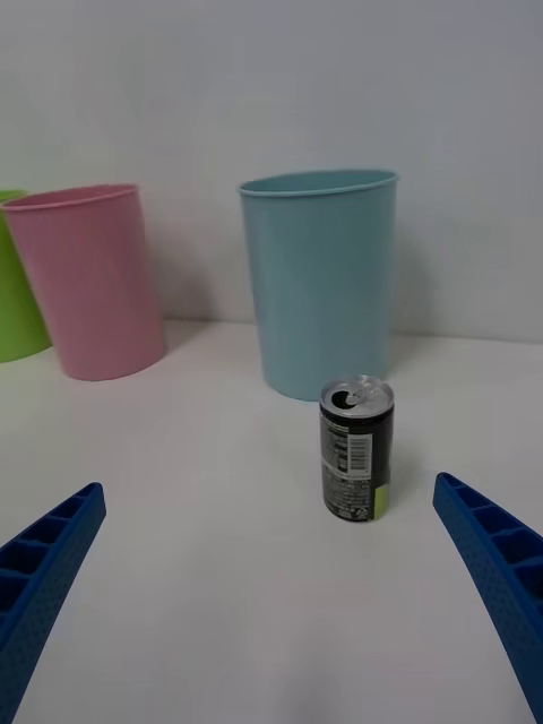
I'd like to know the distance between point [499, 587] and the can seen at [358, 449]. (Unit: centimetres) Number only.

20.8

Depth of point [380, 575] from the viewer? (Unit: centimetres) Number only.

30.0

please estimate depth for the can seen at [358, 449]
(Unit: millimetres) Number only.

306

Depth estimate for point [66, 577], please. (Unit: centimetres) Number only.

11.2

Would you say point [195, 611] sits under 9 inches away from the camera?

No

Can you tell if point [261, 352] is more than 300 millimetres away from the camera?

Yes

